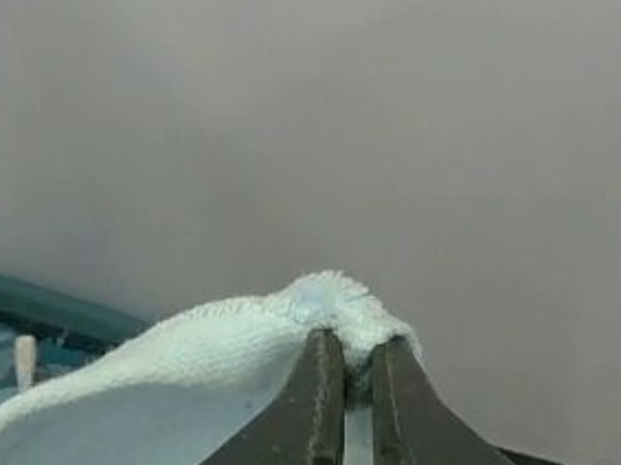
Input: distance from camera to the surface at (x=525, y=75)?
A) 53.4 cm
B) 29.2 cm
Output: A)
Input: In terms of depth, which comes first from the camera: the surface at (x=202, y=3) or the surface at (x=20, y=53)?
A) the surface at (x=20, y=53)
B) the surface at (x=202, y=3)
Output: B)
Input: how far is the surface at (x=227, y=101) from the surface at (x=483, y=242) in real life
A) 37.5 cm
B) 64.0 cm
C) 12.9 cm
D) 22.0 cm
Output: D)
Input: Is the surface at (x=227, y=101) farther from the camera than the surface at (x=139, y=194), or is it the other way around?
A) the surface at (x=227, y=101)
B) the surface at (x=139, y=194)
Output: B)
